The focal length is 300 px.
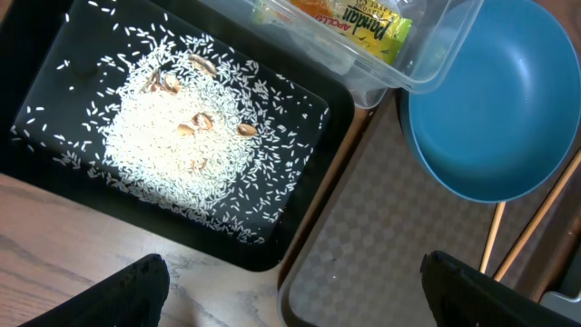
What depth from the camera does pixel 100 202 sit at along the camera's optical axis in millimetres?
262

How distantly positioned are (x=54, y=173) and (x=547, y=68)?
50.3 cm

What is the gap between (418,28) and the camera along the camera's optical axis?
261 millimetres

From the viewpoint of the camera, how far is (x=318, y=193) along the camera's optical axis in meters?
0.313

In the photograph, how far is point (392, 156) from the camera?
32.4 centimetres

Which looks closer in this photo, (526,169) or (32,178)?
(32,178)

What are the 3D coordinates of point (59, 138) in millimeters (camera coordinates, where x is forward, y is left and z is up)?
(259, 207, 23)

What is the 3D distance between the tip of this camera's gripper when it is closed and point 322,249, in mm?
233

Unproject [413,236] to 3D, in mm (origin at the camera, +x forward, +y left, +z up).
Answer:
(340, -140, -83)

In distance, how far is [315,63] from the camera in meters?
0.277

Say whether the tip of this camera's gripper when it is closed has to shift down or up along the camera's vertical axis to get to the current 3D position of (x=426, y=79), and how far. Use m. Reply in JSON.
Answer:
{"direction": "up", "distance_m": 0.095}

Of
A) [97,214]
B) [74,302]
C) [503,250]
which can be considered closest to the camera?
[74,302]

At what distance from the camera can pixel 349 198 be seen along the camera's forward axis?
31.9 centimetres

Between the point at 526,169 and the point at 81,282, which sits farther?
the point at 526,169

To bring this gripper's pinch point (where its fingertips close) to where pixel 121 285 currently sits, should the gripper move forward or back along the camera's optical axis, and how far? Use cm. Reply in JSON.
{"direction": "back", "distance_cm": 2.2}

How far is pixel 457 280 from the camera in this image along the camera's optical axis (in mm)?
73

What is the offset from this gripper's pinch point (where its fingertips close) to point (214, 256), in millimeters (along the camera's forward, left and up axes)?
(182, 72, -53)

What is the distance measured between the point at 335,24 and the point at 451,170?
20.2 cm

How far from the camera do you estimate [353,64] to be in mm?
258

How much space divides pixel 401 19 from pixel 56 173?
333mm

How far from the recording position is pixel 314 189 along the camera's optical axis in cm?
29.5

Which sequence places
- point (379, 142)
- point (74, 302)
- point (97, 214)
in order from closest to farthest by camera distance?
point (74, 302), point (97, 214), point (379, 142)

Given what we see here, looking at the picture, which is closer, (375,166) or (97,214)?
(97,214)

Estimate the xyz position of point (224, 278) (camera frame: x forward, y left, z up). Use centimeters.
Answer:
(30.3, 7.0, -11.7)

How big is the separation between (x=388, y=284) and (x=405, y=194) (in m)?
0.107

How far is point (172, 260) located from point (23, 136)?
0.170 metres

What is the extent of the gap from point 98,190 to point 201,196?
0.299ft
